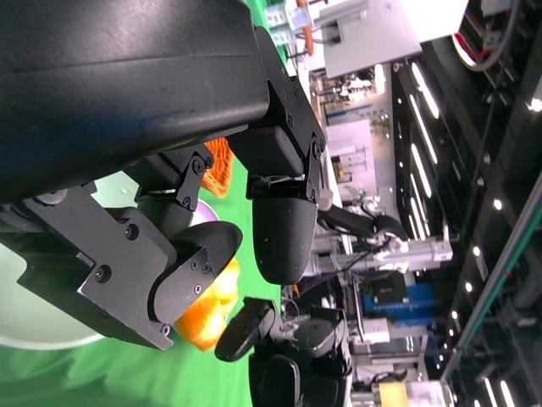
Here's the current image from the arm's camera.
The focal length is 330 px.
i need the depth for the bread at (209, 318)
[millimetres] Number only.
369
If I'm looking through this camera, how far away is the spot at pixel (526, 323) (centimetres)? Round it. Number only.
477
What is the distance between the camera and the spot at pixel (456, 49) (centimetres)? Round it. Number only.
490
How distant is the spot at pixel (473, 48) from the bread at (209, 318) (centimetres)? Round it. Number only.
571
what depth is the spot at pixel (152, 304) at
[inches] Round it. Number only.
3
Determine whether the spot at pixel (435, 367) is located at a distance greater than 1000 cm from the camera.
nope
